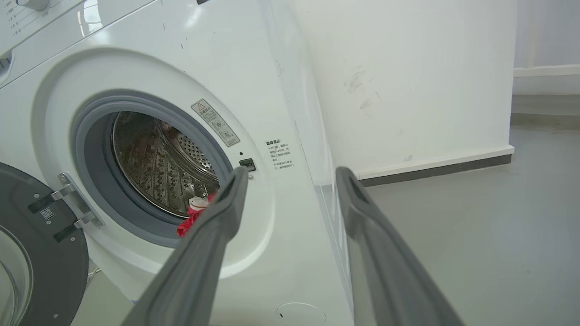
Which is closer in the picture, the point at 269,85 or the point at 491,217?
the point at 269,85

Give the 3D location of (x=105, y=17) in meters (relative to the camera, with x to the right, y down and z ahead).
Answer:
(-0.240, -0.186, 0.283)

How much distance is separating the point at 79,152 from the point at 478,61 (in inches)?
45.01

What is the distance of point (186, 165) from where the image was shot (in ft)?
2.807

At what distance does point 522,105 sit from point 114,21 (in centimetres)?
167.7

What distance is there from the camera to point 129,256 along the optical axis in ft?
1.741

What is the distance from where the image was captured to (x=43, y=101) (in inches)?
14.65

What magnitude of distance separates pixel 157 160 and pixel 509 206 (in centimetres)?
116.4

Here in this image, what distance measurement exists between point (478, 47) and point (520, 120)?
66.1cm

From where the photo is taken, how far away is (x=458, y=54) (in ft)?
2.445

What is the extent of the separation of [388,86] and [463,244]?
1.877ft

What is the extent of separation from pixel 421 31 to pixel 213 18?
758 millimetres

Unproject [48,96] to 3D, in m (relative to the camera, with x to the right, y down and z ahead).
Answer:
(-0.415, -0.109, 0.368)

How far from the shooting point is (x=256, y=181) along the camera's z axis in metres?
0.381

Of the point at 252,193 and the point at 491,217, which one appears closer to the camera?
the point at 252,193

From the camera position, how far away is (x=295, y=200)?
36.3 cm

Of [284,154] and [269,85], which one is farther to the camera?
[284,154]

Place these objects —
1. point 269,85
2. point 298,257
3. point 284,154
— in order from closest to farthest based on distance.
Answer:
point 269,85 → point 284,154 → point 298,257

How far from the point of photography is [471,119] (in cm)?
82.1

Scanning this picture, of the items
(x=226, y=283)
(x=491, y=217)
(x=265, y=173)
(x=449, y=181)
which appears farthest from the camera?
(x=449, y=181)

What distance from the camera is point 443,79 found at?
0.786 meters

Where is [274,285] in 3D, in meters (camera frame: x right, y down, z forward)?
(-0.030, 0.271, 0.478)

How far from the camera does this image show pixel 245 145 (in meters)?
0.353
